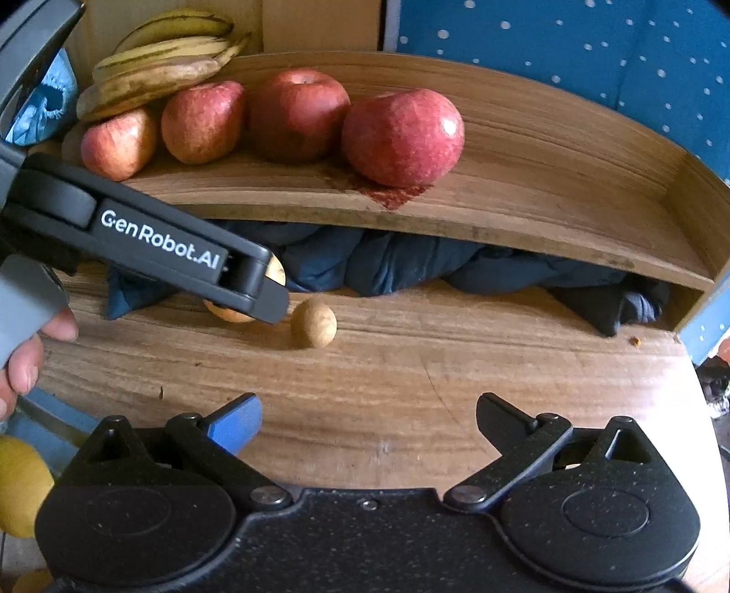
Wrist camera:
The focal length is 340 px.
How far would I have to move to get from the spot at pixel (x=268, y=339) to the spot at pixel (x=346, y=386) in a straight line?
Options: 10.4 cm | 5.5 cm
5.5 cm
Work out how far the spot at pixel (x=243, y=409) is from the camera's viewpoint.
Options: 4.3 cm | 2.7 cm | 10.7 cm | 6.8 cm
10.7 cm
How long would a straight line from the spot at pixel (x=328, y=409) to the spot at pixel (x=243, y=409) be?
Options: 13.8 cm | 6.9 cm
6.9 cm
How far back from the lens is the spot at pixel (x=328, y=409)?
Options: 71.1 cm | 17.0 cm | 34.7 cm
17.0 cm
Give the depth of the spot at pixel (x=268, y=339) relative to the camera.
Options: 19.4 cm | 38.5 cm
19.4 cm
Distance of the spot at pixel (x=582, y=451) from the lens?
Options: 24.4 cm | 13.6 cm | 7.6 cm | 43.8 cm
7.6 cm
